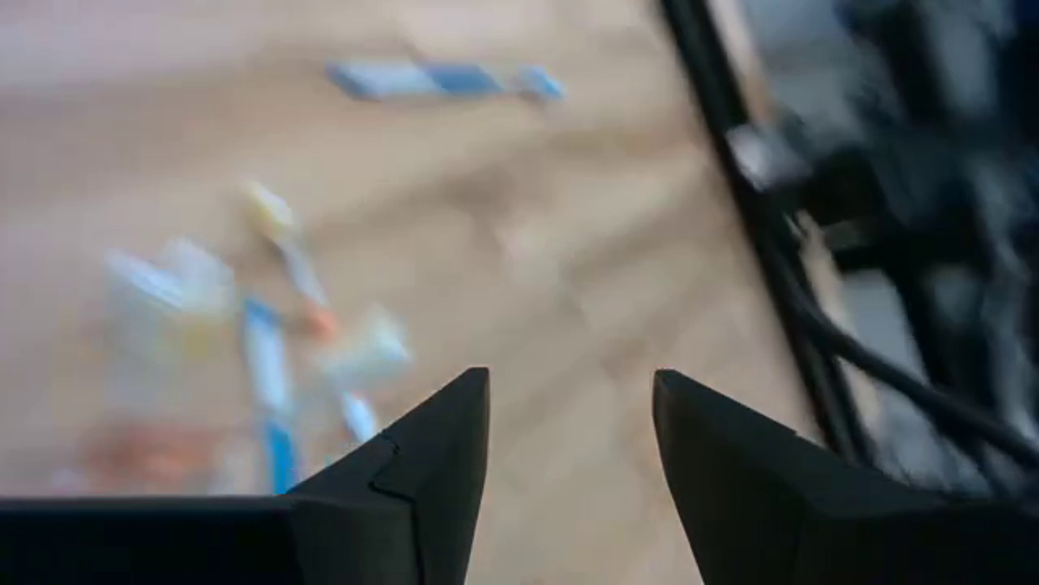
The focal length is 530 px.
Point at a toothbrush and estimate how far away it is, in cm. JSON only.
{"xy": [271, 213], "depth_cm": 28.9}
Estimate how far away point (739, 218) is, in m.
0.59
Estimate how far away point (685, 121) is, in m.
0.56
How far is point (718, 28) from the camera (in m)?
0.60
